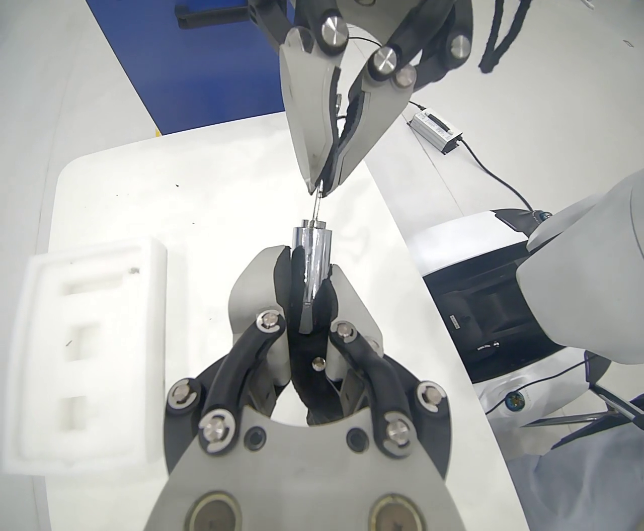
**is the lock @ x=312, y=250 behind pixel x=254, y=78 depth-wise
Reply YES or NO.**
NO

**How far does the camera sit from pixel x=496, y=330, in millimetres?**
It's about 672 mm away.

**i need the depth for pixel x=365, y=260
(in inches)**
Around 15.5 in.

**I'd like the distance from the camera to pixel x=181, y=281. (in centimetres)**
I'd estimate 37.5 cm.

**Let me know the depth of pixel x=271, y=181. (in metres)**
0.448 m, roughly.

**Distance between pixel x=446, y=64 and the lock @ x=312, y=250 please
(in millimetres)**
That's roughly 92 mm.

